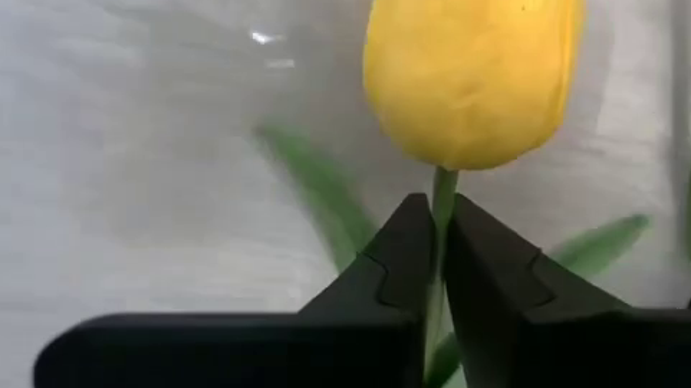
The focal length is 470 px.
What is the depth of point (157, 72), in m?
0.105
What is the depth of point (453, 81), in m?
0.079
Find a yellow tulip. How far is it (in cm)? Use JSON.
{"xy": [477, 20], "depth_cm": 7.7}
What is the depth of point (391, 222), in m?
0.088
